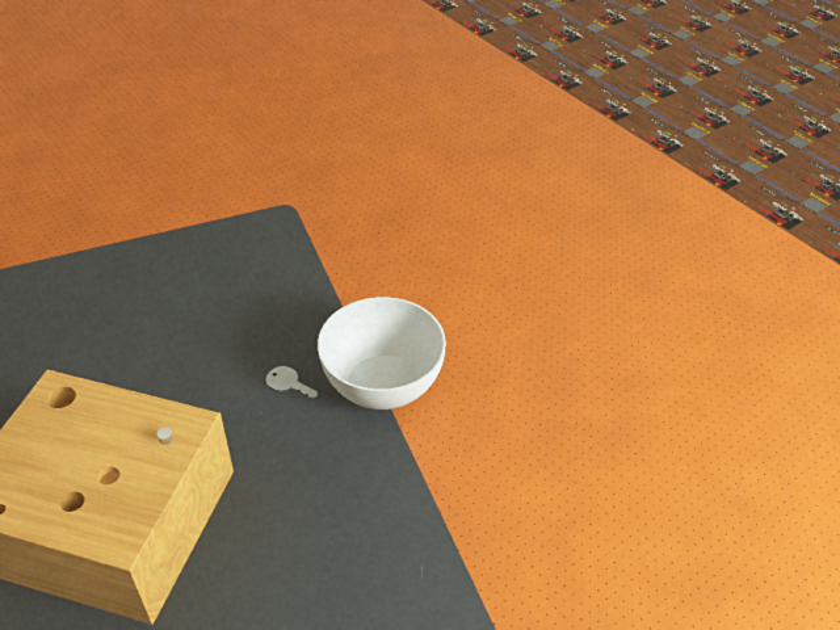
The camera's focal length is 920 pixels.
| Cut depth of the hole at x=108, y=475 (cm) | 0.6 |
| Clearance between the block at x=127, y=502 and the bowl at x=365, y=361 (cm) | 9.7 |
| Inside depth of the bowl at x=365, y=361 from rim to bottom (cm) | 5.0 |
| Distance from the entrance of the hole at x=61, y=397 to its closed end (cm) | 1.9 |
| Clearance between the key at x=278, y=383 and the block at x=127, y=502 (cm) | 8.7 |
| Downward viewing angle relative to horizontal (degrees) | 45 |
